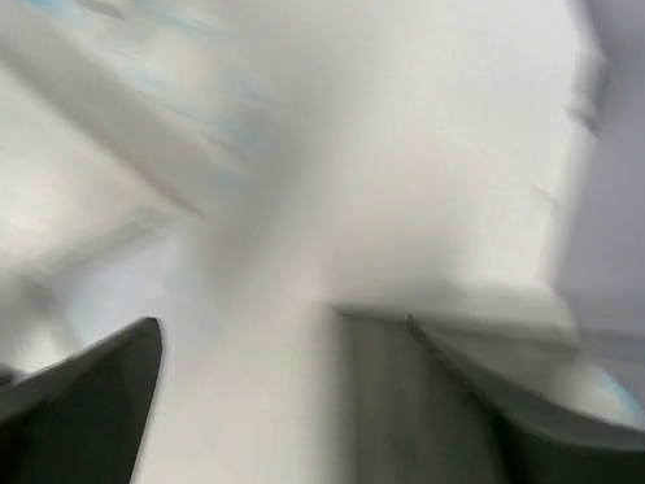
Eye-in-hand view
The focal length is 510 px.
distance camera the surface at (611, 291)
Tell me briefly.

Estimated at 23.8 inches.

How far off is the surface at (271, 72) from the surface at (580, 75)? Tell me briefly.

It comes to 20.8 inches.

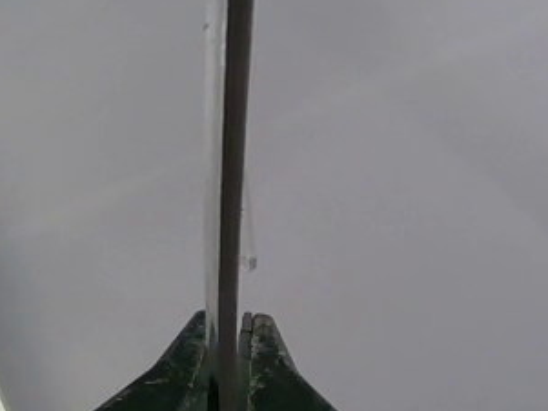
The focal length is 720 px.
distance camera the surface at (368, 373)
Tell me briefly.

Estimated at 27.5 inches.

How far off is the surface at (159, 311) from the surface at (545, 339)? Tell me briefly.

It comes to 14.9 inches.

